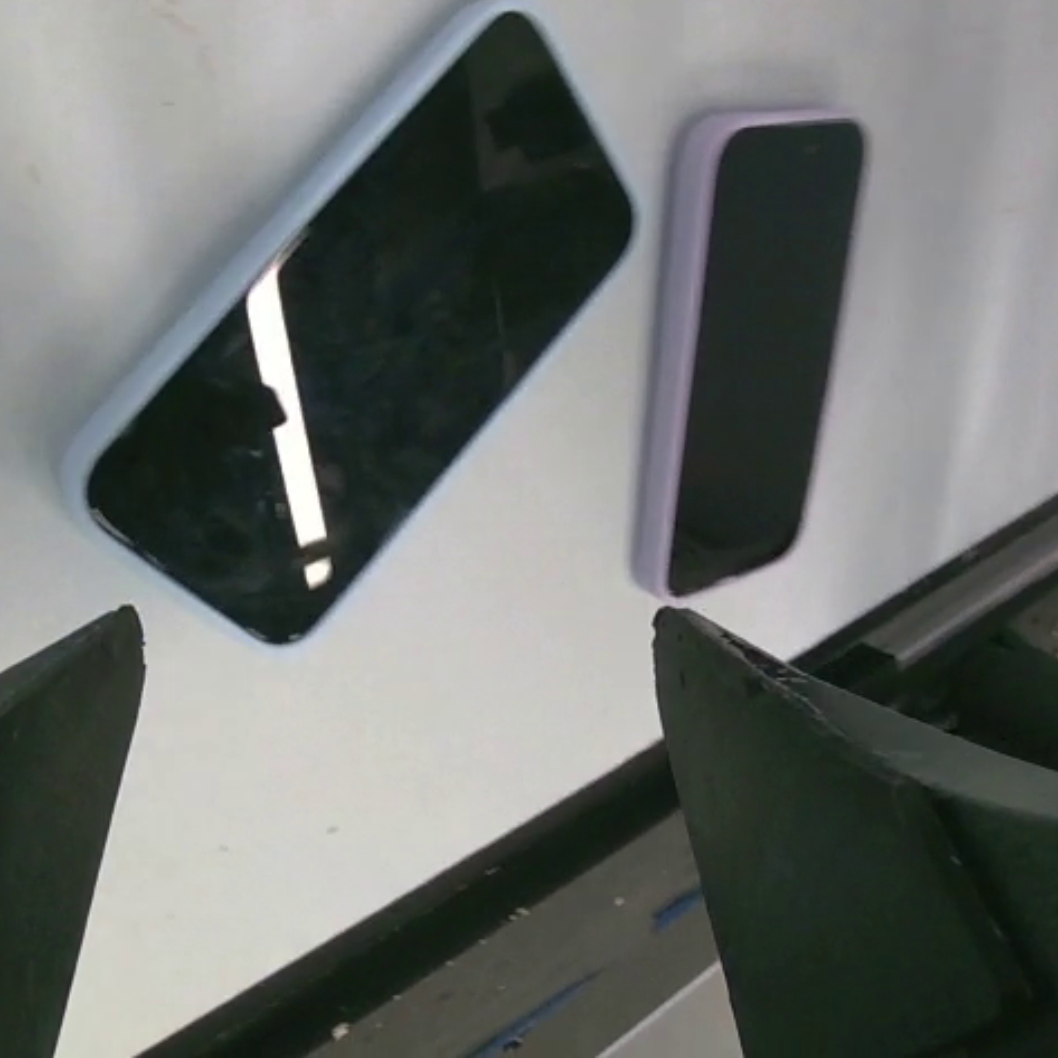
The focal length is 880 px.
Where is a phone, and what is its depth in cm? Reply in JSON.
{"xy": [287, 426], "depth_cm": 19.3}
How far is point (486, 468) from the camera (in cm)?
24.2
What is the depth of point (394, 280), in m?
0.196
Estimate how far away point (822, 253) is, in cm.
26.9
